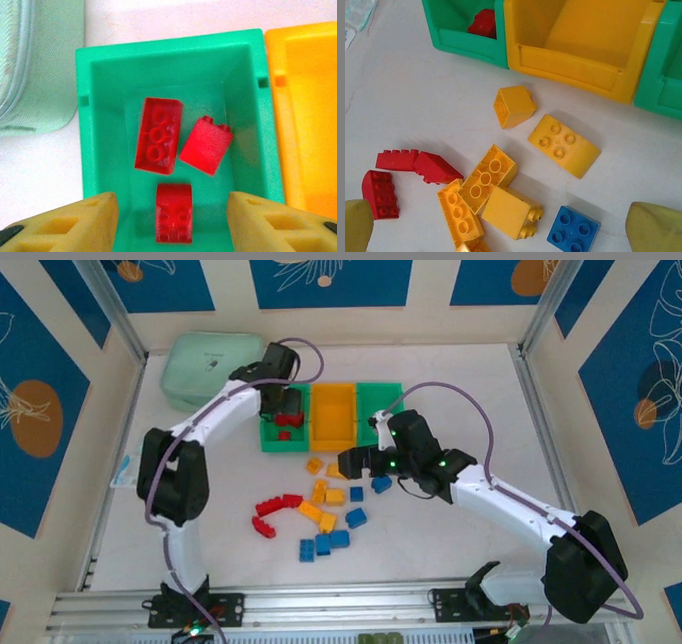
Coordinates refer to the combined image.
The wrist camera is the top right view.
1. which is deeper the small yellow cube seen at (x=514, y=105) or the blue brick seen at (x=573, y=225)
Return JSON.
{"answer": "small yellow cube"}
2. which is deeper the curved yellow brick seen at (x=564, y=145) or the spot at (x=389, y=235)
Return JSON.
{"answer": "spot at (x=389, y=235)"}
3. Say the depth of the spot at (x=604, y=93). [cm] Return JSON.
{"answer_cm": 21.3}
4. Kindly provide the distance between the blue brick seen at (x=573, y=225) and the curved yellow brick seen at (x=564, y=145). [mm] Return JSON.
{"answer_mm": 66}
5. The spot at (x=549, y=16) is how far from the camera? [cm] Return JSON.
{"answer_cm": 27.0}
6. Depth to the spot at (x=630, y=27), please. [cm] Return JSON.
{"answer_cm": 24.8}
